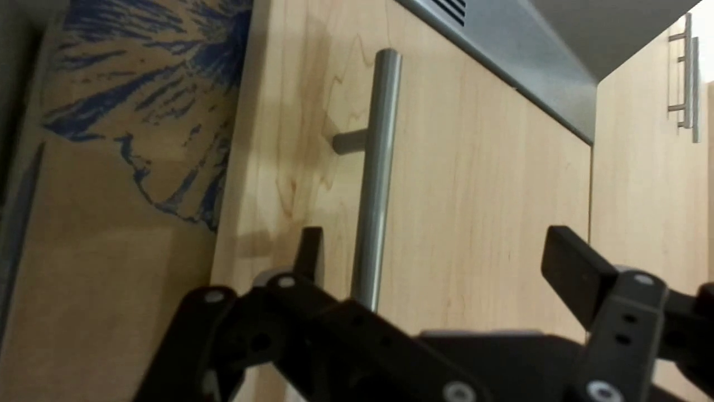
[request] Which has the larger distance to the camera, the point at <610, 348> or the point at <28, 384>? Format: JSON
[reply] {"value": "point at <28, 384>"}
[request] Which of the point at <268, 216> and the point at <593, 138> is at the front, depth-wise? Format: JSON
[reply] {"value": "point at <268, 216>"}
[request] Between the point at <310, 105> and the point at <28, 384>, how far is it? Measure in inches. Format: JSON
[reply] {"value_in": 5.5}
[request] I need to know which of the point at <310, 105> and the point at <456, 283> is farther from the camera. Format: JSON
[reply] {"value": "point at <456, 283>"}
[request] What depth does the camera see the point at <408, 137> at? Measure in inches. Format: JSON
[reply] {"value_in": 9.0}
[request] Distance between the point at <268, 216> and the point at <456, 283> please
Measure in inches. Format: JSON
[reply] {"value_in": 5.4}
